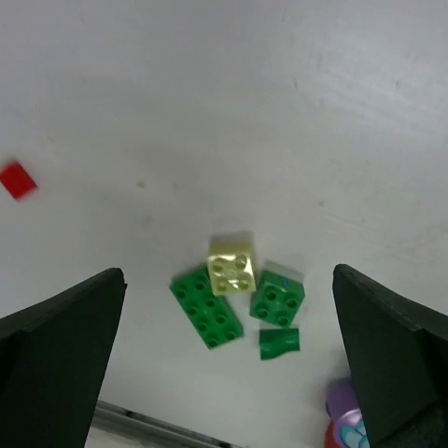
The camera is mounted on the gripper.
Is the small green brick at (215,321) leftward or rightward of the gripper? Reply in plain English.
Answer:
Left, judging by the image.
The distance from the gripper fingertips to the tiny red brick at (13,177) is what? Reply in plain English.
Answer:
20.4 cm.
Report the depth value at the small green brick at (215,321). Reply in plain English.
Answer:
It's about 28.3 cm away.
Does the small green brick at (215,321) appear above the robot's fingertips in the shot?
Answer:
No.
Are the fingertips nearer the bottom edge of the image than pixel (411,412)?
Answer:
No.
